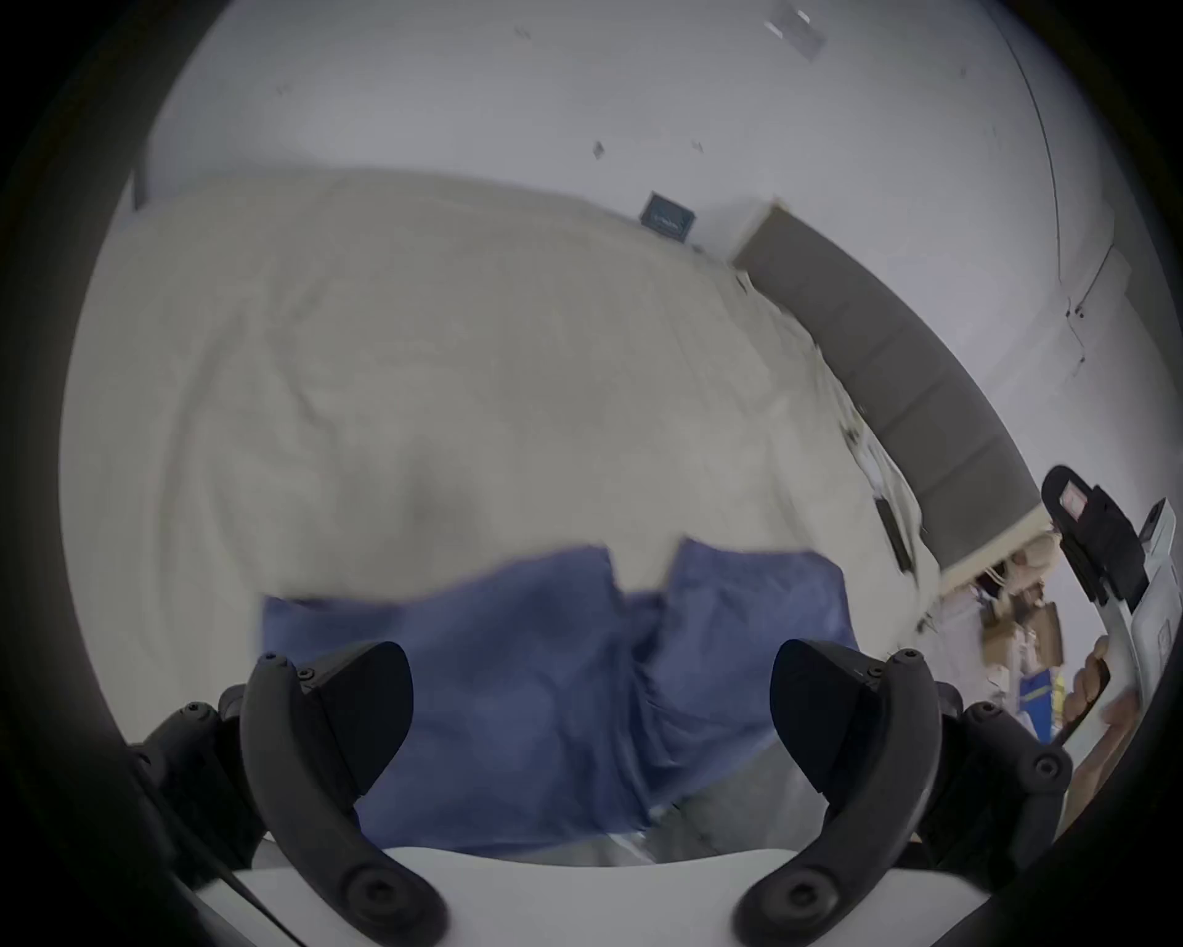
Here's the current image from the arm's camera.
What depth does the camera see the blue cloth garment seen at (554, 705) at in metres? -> 0.173
